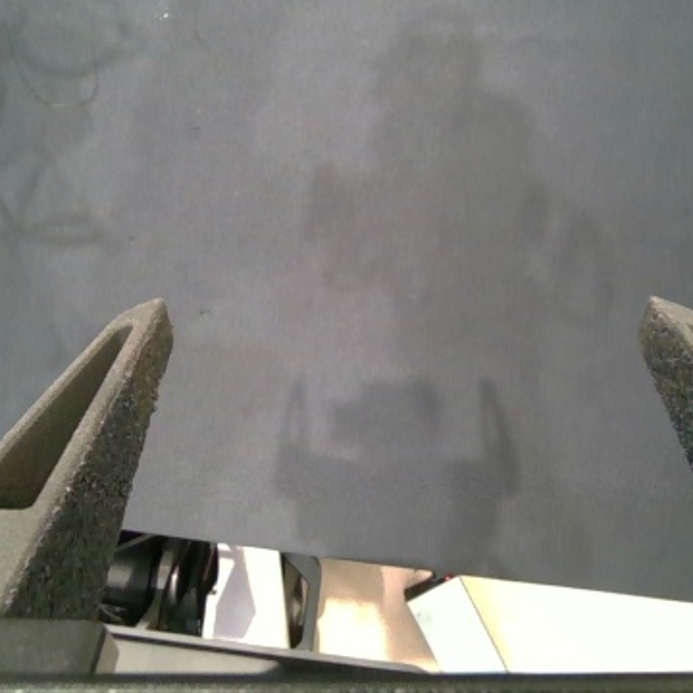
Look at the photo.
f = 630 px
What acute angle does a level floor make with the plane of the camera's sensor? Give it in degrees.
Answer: 3
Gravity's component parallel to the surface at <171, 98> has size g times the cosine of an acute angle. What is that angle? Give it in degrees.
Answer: 90
